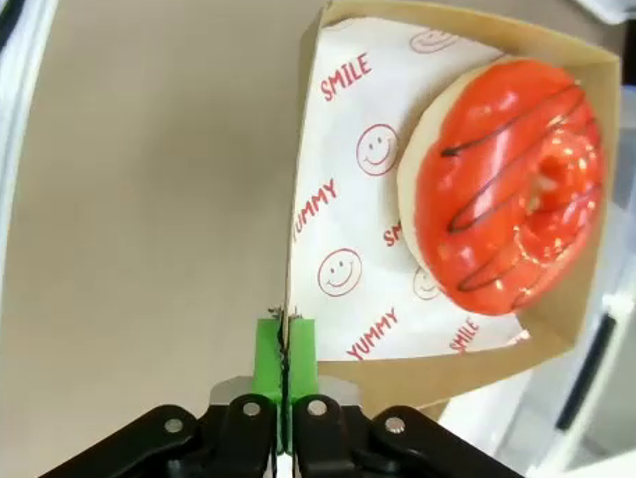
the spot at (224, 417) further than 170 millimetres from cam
no

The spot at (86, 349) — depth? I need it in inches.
14.8 inches

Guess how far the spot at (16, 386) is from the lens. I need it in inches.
14.2 inches

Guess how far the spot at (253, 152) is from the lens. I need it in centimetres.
38.4 centimetres

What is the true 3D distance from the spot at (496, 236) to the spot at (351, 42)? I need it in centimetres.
7.8 centimetres

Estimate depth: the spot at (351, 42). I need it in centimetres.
15.2 centimetres

